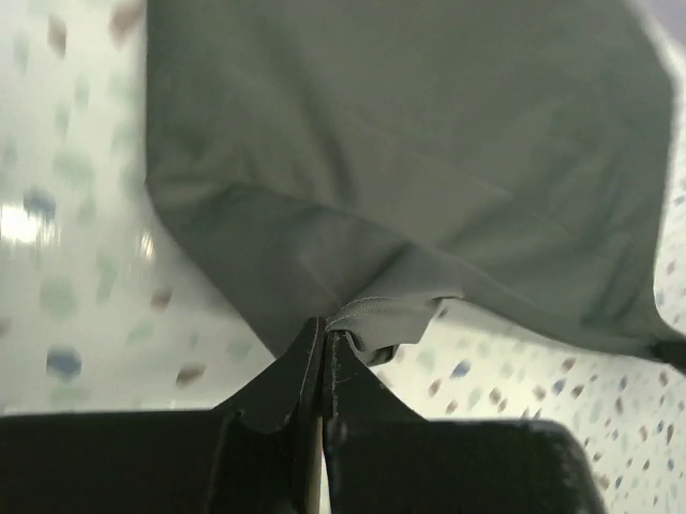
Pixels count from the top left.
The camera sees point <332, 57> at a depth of 28.1 cm.
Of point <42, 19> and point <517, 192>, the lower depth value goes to point <42, 19>.
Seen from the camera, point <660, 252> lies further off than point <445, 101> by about 21.2 cm.
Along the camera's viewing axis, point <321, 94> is 27.6 cm out.
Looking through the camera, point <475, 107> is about 33.7 cm away.
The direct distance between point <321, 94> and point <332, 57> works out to 2.9 cm.
